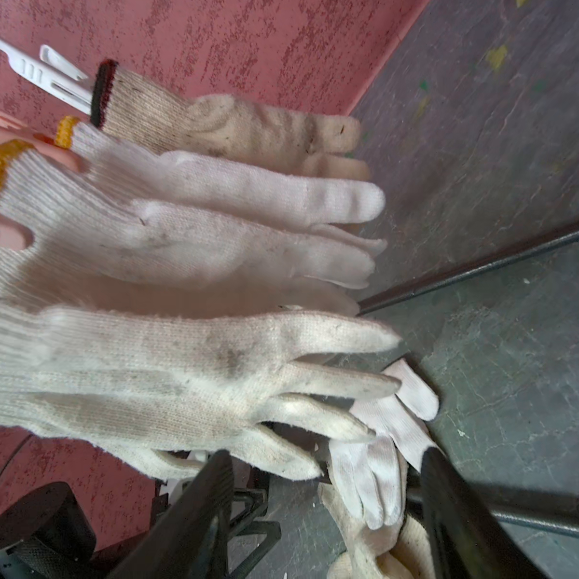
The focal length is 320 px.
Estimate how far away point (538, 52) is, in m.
0.330
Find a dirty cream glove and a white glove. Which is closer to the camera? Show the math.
Dirty cream glove: at (212, 135), depth: about 18.6 cm
White glove: at (370, 471), depth: about 32.3 cm
Comparison: 18.6 < 32.3
Closer to the camera: dirty cream glove
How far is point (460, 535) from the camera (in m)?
0.063
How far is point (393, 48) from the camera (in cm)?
53.7
